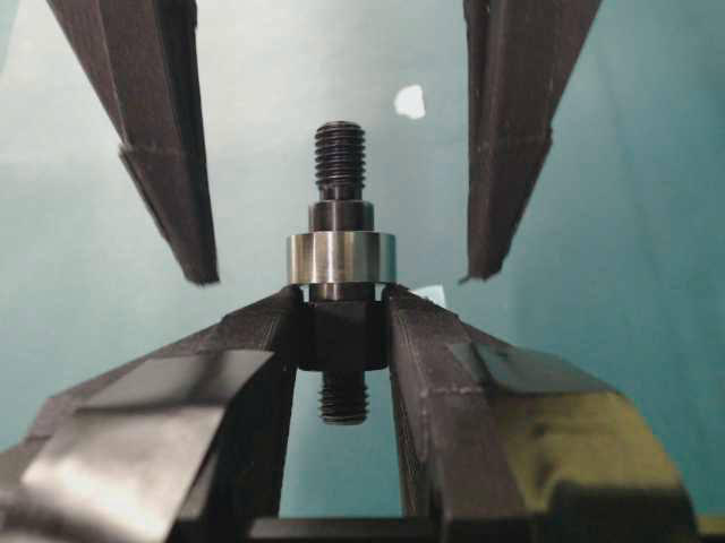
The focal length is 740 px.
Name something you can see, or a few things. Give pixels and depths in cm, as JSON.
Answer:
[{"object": "washer", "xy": [341, 256], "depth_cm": 15.2}, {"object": "small pale scrap", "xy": [410, 102], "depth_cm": 27.5}]

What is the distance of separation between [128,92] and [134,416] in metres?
0.06

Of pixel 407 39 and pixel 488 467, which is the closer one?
pixel 488 467

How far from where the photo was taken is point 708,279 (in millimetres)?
232

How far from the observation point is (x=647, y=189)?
249 millimetres

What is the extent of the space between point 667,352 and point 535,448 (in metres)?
0.18

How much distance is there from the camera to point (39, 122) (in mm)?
287

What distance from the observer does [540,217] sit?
248 mm

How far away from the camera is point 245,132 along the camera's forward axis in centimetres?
27.5

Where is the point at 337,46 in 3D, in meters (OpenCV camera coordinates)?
(-0.008, -0.093, 0.291)

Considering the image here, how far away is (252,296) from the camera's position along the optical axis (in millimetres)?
243

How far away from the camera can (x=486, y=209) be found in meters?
0.11

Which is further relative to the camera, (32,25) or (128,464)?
(32,25)

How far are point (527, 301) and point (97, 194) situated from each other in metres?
0.16

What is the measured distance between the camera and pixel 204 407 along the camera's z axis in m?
0.07

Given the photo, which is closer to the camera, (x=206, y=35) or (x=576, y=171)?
(x=576, y=171)

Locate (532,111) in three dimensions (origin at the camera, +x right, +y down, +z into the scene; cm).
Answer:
(2.5, -2.4, 10.5)

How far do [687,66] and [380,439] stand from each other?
17.9cm
